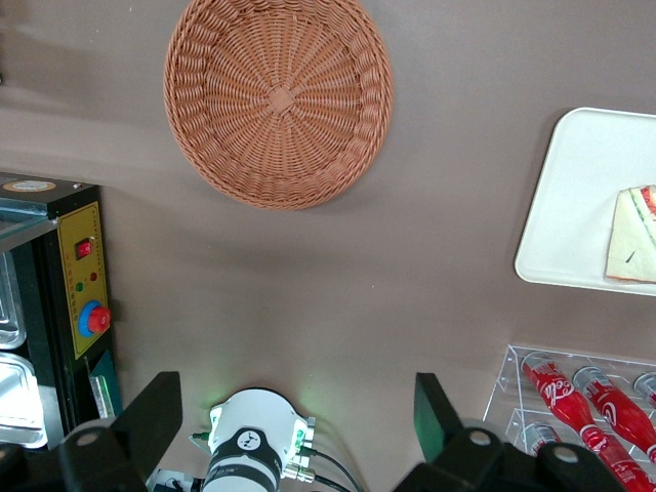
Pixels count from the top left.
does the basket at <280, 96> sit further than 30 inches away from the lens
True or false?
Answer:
False
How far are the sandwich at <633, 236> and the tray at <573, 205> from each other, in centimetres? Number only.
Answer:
9.3
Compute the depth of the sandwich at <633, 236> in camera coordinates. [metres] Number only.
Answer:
0.575
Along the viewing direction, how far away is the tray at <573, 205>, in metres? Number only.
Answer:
0.591
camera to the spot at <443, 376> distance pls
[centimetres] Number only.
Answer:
72.0
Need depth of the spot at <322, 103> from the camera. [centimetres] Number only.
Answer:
54.6
